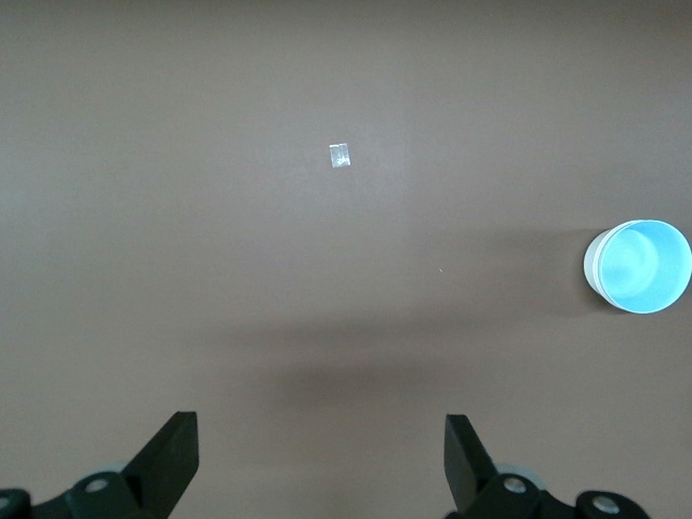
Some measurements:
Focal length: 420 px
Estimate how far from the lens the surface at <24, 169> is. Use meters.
Approx. 0.564 meters.

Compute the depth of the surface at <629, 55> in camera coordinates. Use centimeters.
Approx. 55.2 centimeters.

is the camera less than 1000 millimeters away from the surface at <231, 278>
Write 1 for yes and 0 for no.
1

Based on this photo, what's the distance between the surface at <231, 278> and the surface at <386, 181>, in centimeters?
Approx. 25.1 centimeters.

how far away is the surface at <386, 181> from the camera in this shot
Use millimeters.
Approx. 568 millimeters.

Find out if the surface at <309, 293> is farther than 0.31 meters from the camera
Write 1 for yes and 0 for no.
1

